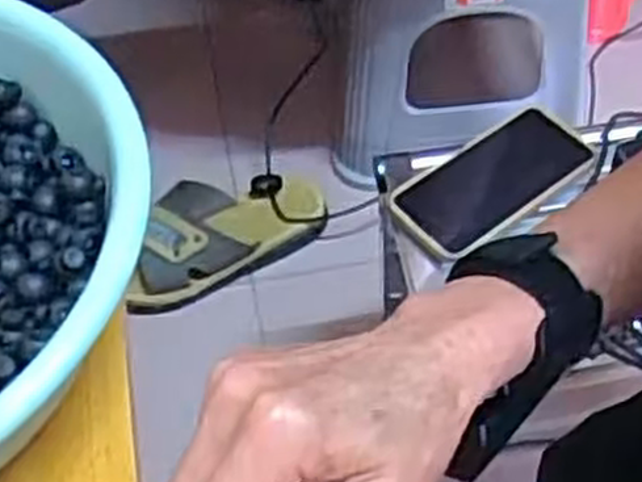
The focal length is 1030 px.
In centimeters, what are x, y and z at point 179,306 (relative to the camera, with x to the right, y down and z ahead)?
(-14.8, 7.0, 110.9)

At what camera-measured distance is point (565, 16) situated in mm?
1069

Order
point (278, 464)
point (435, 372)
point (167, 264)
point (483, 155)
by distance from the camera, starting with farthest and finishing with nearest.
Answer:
point (167, 264) → point (483, 155) → point (435, 372) → point (278, 464)

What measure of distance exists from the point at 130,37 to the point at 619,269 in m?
1.11

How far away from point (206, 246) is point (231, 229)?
0.03 m

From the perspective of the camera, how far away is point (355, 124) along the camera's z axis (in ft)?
3.74

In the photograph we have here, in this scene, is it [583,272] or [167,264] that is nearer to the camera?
[583,272]

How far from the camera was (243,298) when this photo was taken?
1124mm

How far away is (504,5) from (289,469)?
0.84 m

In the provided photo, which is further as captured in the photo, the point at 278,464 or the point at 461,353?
the point at 461,353

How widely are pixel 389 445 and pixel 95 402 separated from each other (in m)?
0.22

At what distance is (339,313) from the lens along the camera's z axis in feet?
3.69

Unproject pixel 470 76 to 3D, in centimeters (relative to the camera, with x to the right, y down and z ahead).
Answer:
(20.7, -22.6, 141.0)

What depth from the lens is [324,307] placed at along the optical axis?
3.701 ft

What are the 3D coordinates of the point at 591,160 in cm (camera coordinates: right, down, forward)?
(21.6, -6.4, 80.5)

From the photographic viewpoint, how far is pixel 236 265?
1.13 meters

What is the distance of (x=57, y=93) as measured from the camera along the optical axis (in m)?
0.52

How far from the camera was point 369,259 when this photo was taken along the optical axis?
45.33 inches

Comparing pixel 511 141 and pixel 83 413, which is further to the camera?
pixel 511 141

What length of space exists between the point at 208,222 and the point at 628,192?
2.529 ft

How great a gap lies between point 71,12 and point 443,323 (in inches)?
42.29

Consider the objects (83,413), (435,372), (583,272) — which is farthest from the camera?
(83,413)

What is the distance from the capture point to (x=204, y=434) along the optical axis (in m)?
0.32
